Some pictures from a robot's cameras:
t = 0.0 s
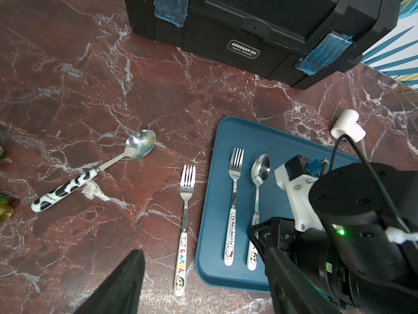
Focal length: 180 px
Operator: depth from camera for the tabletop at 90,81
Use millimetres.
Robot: 280 mm
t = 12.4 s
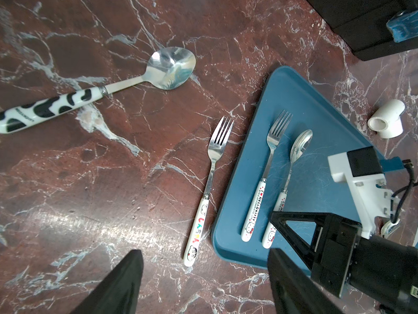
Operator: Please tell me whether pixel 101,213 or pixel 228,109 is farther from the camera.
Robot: pixel 228,109
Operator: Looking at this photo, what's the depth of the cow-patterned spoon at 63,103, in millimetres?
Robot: 149 mm
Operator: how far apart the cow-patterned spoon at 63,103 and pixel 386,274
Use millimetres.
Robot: 318 mm
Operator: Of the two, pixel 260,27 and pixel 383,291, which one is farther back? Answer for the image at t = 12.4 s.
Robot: pixel 260,27
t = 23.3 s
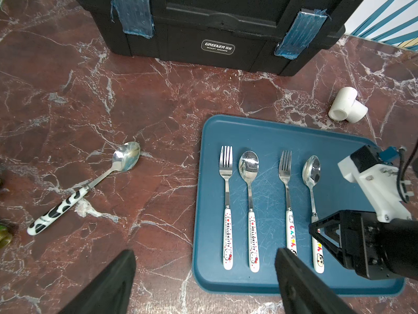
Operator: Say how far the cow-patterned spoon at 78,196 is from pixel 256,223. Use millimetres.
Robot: 280 mm
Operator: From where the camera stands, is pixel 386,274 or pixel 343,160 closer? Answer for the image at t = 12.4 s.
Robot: pixel 386,274
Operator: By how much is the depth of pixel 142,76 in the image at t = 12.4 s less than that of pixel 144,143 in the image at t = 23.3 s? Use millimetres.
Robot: 120 mm
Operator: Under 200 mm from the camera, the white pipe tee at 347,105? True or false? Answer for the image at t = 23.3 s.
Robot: false
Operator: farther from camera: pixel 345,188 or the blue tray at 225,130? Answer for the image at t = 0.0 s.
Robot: the blue tray at 225,130
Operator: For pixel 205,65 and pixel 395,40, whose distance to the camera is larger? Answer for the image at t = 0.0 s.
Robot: pixel 395,40
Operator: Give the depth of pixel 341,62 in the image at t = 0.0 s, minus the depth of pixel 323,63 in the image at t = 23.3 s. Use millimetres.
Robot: -120 mm
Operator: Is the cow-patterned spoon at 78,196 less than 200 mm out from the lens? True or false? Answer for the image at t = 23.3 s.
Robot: false
